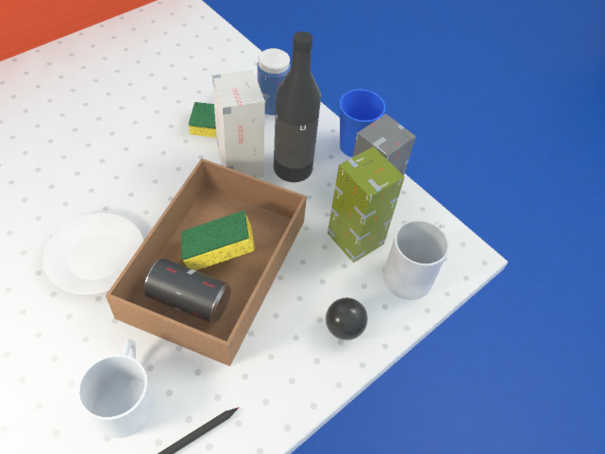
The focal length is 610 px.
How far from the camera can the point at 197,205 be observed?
1.100 metres

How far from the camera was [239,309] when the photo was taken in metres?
0.984

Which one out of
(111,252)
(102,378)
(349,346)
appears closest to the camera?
(102,378)

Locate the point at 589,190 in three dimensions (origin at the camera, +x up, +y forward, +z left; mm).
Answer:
(144, 2328, -1117)

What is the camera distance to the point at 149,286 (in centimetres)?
93.9

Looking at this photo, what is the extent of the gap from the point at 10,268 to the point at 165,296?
0.278 m

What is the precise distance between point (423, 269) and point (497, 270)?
204 mm

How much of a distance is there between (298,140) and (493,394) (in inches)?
46.03

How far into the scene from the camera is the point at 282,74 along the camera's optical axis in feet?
3.817

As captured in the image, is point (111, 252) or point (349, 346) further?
point (111, 252)

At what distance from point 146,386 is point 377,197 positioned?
424 millimetres

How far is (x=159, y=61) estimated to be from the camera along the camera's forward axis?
4.331 ft

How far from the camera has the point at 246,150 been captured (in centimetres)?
107.8

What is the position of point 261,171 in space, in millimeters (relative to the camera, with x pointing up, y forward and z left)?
(104, 1136, 75)

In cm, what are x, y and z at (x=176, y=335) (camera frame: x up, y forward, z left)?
(-16.3, 91.7, 19.0)

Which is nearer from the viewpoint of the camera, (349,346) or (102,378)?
(102,378)

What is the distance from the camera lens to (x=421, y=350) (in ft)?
6.212

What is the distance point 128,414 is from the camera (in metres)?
0.805

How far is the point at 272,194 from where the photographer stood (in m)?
1.063

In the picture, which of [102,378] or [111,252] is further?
[111,252]

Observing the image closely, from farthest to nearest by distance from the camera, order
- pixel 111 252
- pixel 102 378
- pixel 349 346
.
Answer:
1. pixel 111 252
2. pixel 349 346
3. pixel 102 378

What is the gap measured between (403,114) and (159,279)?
1.779 m

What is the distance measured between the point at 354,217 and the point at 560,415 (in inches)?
48.15
